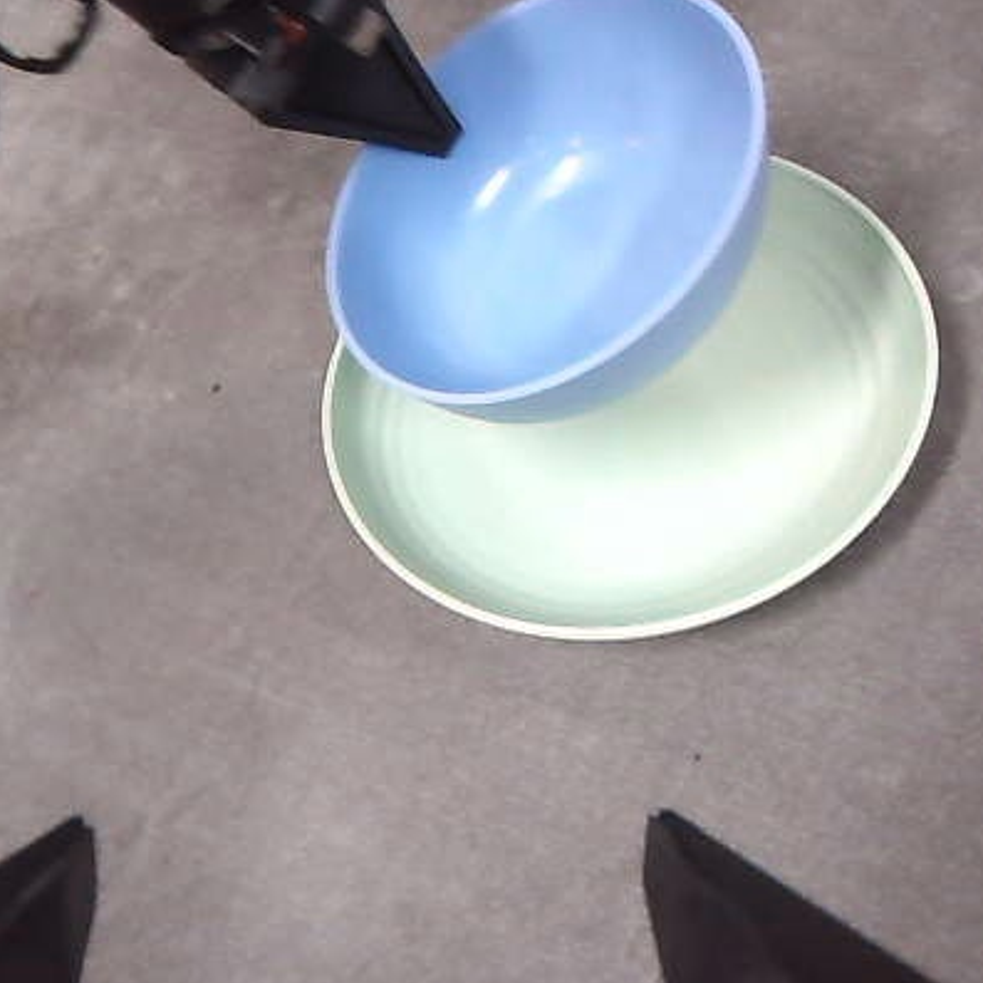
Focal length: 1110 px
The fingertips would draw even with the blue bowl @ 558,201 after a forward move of 30.5 cm.
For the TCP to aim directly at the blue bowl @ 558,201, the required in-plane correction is 6.6 cm to the right and 5.5 cm up.
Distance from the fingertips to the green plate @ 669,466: 28.4 cm.
